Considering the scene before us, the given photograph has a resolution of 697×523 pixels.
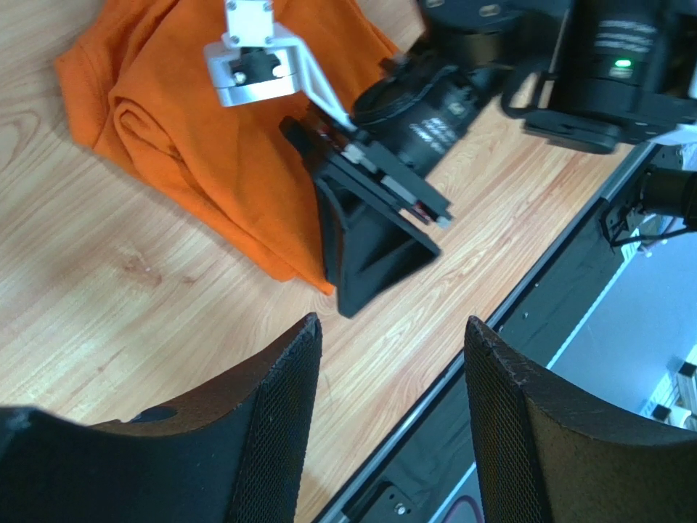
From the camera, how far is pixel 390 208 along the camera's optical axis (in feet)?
0.86

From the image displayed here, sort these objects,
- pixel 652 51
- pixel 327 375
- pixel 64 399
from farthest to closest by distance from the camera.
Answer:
pixel 327 375 → pixel 64 399 → pixel 652 51

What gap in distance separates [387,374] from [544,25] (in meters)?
0.34

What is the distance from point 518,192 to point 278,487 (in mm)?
455

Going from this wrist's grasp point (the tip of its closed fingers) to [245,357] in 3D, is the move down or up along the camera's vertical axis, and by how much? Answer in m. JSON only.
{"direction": "down", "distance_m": 0.053}

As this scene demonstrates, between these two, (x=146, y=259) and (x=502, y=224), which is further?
(x=502, y=224)

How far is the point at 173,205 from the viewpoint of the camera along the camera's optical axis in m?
0.31

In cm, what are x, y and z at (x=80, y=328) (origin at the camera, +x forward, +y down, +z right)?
(30.4, 4.1, -16.3)

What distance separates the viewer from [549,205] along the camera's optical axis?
0.52 meters

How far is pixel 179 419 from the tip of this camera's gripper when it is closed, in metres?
0.09

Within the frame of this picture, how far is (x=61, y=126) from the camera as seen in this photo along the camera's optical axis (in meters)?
0.28

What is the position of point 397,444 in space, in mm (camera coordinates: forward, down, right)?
(482, 189, 52)

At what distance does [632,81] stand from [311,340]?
0.658ft

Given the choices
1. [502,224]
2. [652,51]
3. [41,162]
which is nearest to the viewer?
[652,51]

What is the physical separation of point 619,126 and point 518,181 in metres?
0.26

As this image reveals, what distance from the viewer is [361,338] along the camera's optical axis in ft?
1.39

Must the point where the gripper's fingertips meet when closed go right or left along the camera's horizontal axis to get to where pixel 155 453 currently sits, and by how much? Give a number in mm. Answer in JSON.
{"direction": "left", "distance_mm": 33}

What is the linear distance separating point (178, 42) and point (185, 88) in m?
0.03

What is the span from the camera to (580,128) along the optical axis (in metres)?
0.24

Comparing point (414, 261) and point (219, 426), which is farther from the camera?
point (414, 261)

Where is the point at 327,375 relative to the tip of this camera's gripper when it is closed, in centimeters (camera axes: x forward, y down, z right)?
(26.5, 7.9, -3.1)

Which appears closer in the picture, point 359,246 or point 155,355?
point 359,246

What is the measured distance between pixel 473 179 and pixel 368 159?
0.23m

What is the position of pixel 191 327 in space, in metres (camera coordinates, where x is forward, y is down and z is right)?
(0.340, 0.046, -0.108)

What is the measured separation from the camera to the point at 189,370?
34.7cm

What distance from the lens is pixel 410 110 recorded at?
253mm

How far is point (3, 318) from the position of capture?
282 mm
